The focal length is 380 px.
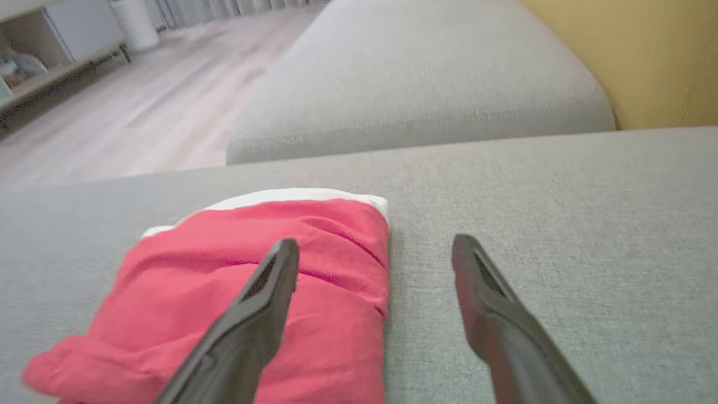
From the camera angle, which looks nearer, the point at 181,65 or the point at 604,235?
the point at 604,235

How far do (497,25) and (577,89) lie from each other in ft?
0.847

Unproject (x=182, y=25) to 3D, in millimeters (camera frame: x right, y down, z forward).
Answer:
(-1647, -1651, 3633)

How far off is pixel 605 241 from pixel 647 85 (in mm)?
352

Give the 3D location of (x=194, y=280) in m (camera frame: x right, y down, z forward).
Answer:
(-0.080, 0.038, 0.184)

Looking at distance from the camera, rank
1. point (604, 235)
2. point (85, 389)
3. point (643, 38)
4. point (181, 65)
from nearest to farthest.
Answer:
point (85, 389) → point (604, 235) → point (643, 38) → point (181, 65)

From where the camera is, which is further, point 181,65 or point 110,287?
point 181,65

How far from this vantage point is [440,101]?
1.668ft

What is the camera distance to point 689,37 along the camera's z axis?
38.7 centimetres

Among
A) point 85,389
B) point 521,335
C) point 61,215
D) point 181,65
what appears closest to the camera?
point 521,335

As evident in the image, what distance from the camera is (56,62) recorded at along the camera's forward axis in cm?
231.8

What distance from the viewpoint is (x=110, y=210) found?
367 mm

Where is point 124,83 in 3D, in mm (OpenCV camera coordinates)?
(-1416, -716, 2343)

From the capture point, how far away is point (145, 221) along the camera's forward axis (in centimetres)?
33.3

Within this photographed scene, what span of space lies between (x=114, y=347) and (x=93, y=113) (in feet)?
7.512

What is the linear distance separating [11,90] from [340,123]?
93.83 inches

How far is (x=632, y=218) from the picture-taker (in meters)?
0.232

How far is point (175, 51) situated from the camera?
2.815 m

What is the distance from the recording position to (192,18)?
3.590 metres

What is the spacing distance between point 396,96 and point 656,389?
448 mm

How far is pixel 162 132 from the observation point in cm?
159.6

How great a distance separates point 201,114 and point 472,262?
177.3 centimetres

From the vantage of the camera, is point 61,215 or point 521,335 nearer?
point 521,335
